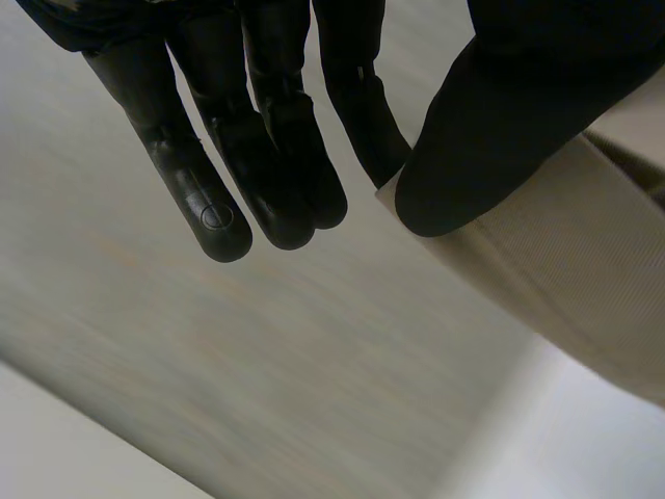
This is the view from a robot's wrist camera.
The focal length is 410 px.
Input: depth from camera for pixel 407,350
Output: 0.587 m
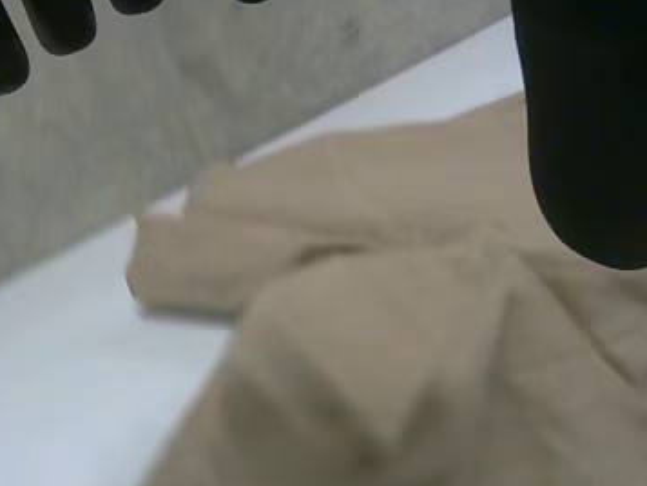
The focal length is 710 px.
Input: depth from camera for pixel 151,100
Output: 0.724 m
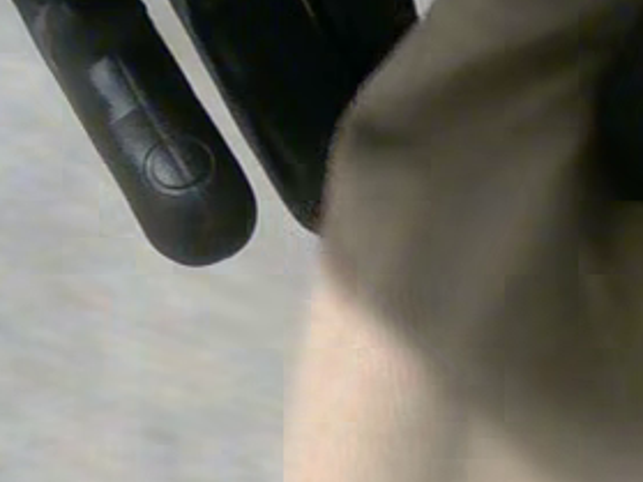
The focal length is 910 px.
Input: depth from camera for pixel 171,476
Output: 0.594 m
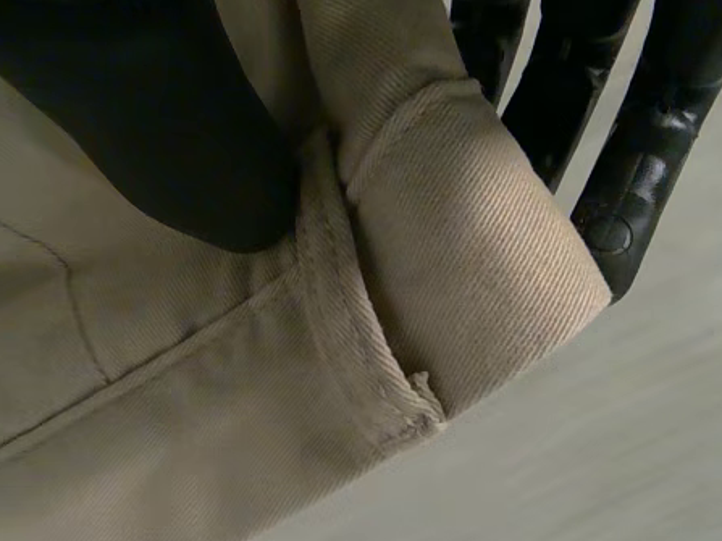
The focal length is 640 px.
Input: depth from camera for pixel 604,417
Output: 0.506 m
